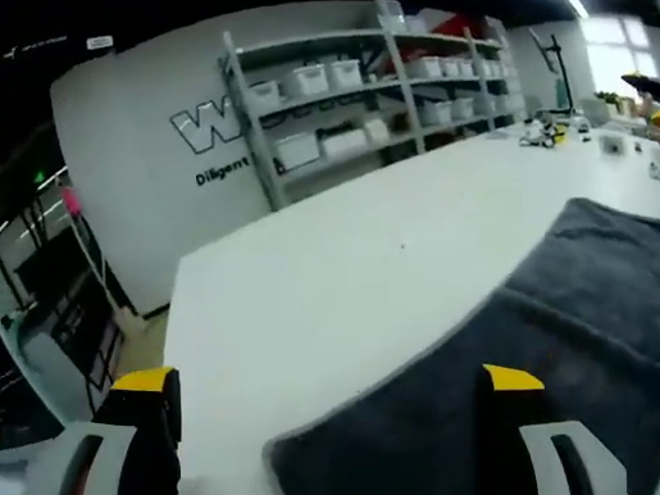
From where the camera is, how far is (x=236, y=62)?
1550 mm

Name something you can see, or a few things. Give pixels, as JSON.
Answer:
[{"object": "dark grey terry towel", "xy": [550, 368]}]

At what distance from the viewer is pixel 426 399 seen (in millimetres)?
220

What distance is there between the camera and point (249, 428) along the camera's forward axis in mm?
239

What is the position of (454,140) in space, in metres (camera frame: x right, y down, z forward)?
(1.657, -1.427, 3.176)

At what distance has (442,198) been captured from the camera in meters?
0.646

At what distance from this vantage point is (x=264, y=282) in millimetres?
527

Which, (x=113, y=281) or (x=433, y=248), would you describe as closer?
(x=433, y=248)

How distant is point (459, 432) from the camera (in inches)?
6.95

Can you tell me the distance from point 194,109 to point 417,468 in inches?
105.22

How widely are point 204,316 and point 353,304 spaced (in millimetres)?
294

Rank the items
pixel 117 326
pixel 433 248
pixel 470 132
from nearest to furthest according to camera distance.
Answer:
pixel 433 248 < pixel 117 326 < pixel 470 132

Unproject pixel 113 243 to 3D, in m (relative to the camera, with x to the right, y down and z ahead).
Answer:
(-1.838, -0.048, 1.787)

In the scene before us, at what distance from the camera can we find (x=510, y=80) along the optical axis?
3233 mm

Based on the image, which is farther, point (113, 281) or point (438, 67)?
point (438, 67)

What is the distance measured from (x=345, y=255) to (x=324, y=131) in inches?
96.08

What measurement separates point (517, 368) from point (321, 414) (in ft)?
0.675

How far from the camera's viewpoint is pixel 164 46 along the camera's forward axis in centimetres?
167.2
